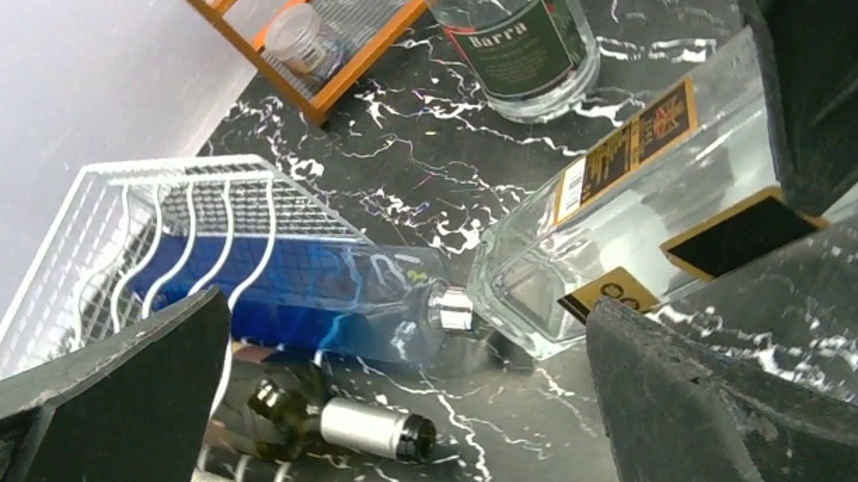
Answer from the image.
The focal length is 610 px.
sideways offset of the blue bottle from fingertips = 3.4 cm to the left
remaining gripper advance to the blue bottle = 13.1 cm
